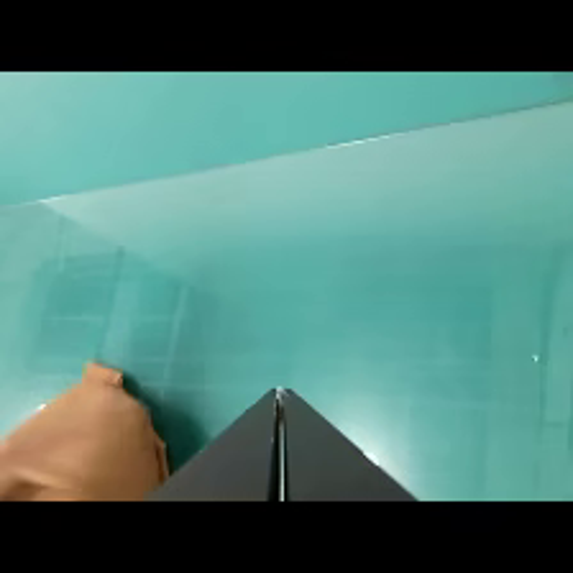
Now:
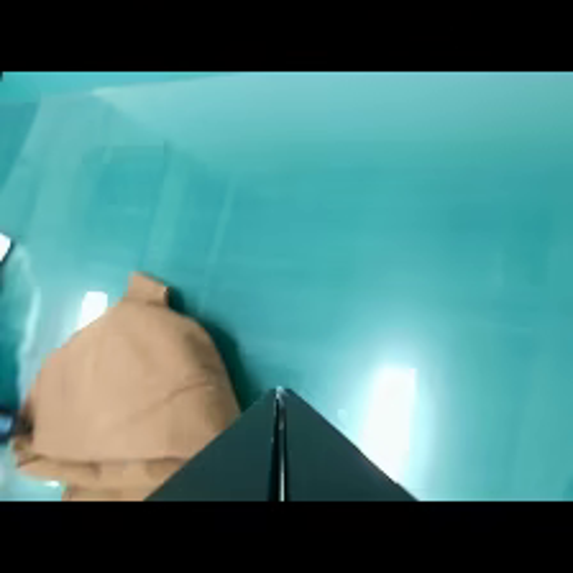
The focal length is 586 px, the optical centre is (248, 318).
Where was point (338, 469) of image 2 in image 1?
on the gripper
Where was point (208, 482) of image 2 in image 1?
on the gripper
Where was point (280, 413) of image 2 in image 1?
on the gripper
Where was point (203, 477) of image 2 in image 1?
on the gripper
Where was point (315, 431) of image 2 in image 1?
on the gripper
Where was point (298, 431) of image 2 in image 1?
on the gripper
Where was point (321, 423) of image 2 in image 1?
on the gripper
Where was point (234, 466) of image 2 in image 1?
on the gripper
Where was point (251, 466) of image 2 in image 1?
on the gripper
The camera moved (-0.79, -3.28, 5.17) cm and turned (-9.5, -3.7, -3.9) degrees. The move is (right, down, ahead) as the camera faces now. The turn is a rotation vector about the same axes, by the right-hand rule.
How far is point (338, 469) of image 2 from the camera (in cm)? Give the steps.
Match in image 1: it moves with the camera, so can't triangulate
Depth: about 11.4 cm
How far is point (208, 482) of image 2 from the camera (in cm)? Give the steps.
Match in image 1: it moves with the camera, so can't triangulate
Depth: about 11.0 cm
